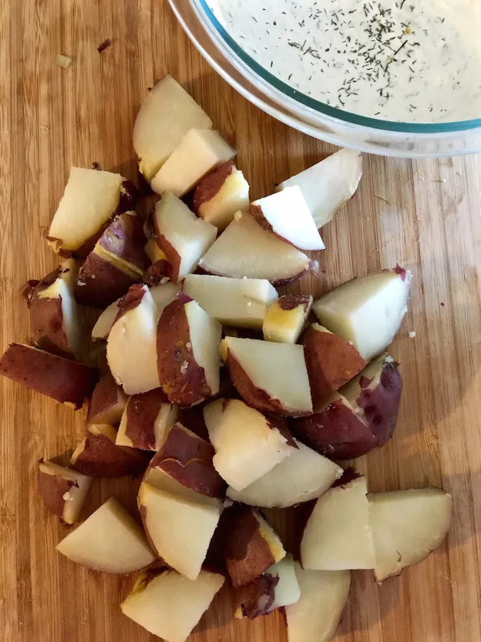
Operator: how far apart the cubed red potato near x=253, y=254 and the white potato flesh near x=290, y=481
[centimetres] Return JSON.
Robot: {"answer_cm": 9.5}
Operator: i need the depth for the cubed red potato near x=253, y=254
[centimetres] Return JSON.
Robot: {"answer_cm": 32.7}
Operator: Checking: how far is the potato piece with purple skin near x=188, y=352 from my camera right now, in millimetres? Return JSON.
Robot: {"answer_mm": 304}
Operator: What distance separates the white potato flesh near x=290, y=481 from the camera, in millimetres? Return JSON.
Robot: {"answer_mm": 318}
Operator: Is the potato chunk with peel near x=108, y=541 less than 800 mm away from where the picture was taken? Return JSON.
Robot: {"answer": true}
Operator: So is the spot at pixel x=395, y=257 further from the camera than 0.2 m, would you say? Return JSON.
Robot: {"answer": true}
